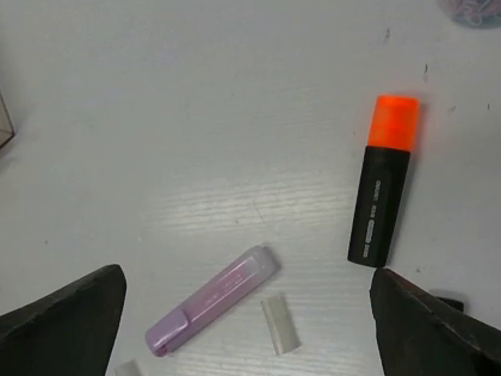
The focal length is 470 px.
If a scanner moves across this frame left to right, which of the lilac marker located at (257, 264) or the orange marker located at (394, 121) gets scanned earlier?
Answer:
the lilac marker
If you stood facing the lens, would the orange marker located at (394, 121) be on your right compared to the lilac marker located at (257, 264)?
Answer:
no
